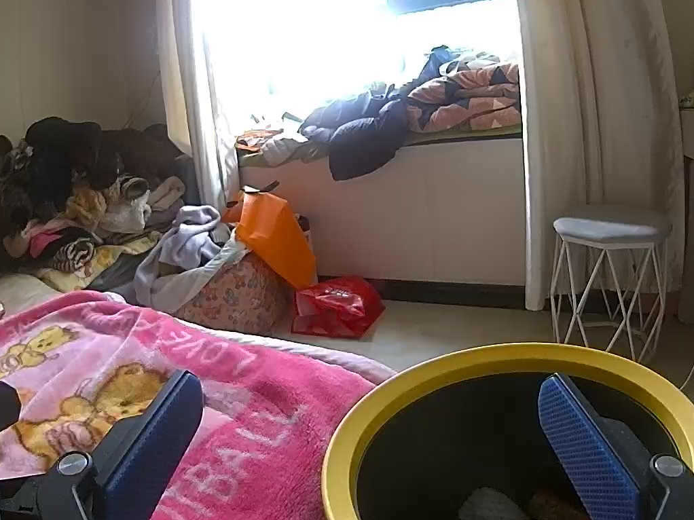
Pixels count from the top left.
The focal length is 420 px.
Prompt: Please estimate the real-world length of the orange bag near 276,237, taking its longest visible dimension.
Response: 0.40 metres

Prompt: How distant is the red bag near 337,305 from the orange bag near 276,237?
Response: 0.35 metres

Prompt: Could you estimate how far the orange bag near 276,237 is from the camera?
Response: 1.59 metres

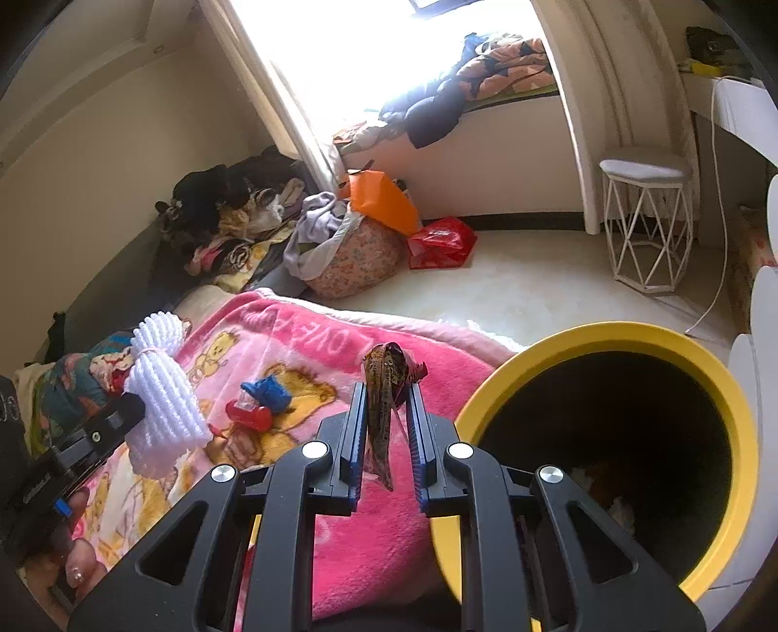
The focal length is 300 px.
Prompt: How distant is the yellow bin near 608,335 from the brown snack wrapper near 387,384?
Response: 0.22 metres

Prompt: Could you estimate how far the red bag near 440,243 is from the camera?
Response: 1.39 metres

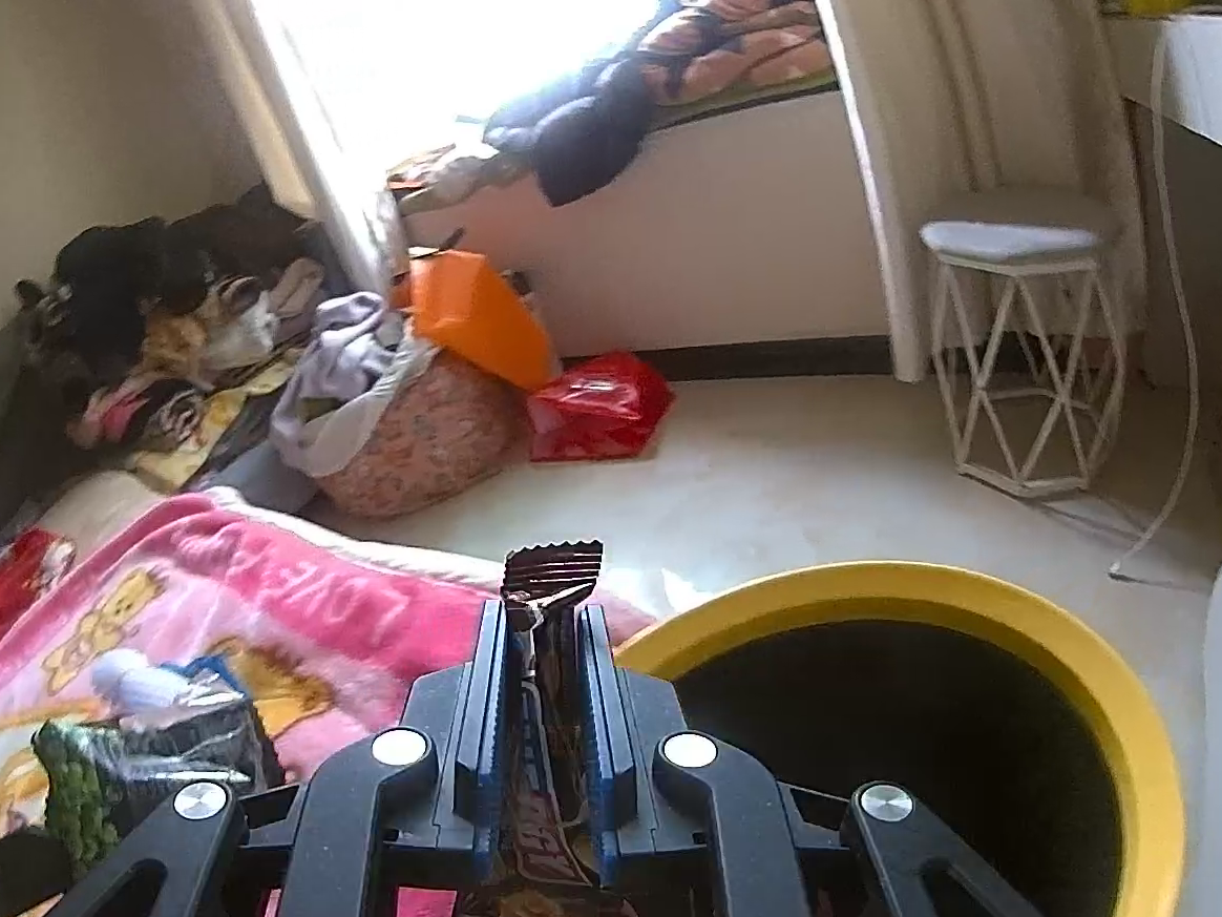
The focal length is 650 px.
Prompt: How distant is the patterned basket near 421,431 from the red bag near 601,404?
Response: 0.43 metres

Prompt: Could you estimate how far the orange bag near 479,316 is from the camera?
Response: 1.52 metres

